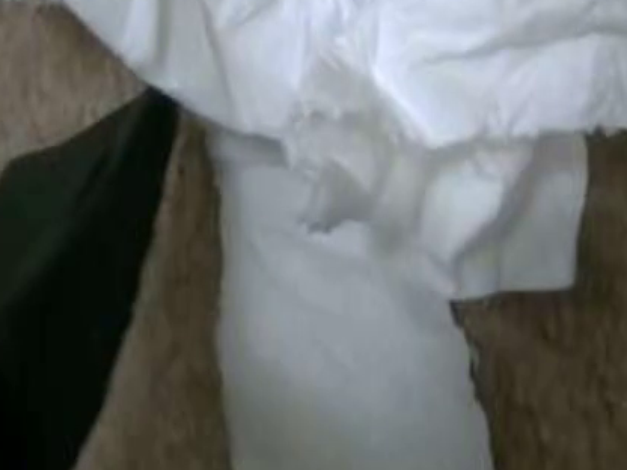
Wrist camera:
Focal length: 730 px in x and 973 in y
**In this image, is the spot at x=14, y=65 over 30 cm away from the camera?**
no

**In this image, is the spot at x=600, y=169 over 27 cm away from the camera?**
no

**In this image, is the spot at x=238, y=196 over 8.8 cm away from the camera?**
yes

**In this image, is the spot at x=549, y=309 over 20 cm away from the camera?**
no

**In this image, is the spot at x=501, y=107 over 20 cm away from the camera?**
no

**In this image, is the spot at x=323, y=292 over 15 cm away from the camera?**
no

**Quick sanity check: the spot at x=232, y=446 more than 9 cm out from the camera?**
yes

